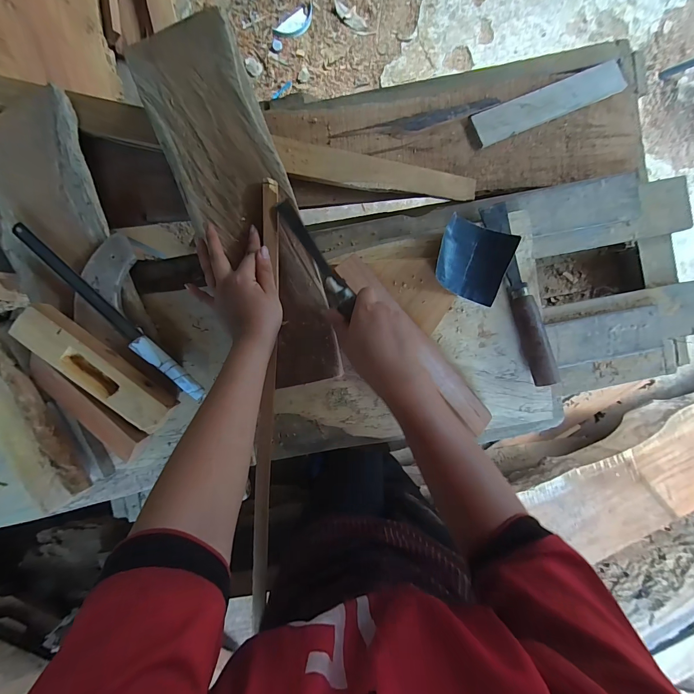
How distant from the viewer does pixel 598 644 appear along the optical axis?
0.208 m

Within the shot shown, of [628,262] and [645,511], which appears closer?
[628,262]

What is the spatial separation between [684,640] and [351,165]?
1650 mm

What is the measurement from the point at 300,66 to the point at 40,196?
1.087m

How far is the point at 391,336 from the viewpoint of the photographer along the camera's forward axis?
320 mm

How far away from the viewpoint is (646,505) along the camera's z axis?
944 mm

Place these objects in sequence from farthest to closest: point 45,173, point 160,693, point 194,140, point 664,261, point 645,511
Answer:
point 645,511, point 664,261, point 45,173, point 194,140, point 160,693

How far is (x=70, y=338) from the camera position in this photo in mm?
407

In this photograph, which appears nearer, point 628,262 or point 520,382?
point 520,382

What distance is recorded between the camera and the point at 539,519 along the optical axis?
880mm

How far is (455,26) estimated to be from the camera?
3.817 feet

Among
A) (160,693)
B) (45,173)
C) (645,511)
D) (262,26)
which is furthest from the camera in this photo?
(262,26)

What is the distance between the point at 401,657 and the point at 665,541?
1226 mm

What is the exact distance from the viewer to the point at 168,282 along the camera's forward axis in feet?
1.603

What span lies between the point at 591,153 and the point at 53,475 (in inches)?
35.22

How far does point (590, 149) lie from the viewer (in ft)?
1.736

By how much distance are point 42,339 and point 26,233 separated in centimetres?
15.0

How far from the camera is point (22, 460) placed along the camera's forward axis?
40.5cm

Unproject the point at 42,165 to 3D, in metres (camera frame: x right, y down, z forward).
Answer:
(-0.401, -0.239, 0.434)

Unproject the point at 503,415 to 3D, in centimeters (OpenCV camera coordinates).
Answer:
(22.4, 9.8, 47.1)

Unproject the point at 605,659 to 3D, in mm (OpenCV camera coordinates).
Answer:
(156, 189, 200)

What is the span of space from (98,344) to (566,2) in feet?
5.963

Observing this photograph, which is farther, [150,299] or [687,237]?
[687,237]
